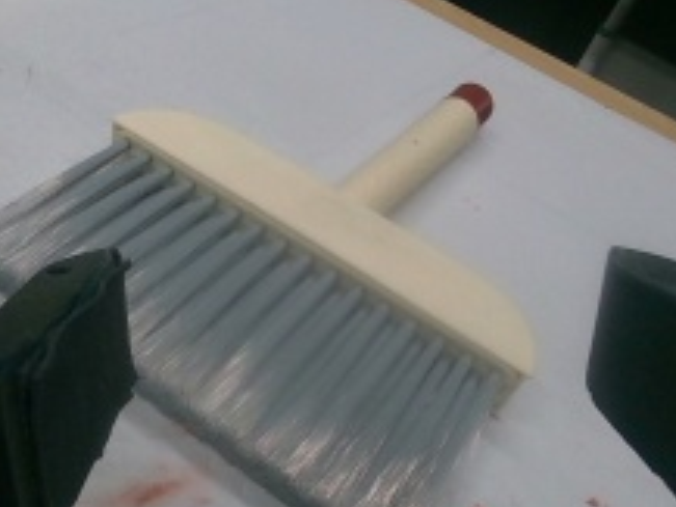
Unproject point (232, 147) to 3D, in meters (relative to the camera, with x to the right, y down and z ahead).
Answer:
(-0.037, -0.037, 0.238)

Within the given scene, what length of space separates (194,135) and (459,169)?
13.6cm

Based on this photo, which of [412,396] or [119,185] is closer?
[412,396]

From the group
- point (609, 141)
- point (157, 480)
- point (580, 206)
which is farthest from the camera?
point (609, 141)

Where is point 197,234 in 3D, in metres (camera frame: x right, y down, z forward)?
(-0.044, -0.006, 0.211)

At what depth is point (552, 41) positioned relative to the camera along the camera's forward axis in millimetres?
1716

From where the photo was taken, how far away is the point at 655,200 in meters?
0.356

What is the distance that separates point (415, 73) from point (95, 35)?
17.3 cm

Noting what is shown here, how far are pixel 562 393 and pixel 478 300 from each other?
4.7 cm

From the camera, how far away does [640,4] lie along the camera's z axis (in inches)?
59.96

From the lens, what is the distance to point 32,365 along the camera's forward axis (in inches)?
2.69

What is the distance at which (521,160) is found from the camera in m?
0.346

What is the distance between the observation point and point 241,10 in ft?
1.248

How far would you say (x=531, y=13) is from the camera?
1.745m

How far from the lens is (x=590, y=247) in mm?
303

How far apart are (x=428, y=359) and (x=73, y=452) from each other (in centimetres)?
13.7

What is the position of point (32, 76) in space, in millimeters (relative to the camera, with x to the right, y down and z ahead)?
(-126, -73, 274)

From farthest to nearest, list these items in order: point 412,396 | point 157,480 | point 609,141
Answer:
point 609,141, point 412,396, point 157,480

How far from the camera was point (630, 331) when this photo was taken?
9.3 cm

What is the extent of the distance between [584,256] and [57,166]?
21.6 cm

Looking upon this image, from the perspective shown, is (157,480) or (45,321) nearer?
(45,321)

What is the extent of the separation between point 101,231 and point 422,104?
8.22 inches

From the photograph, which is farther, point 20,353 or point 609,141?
point 609,141
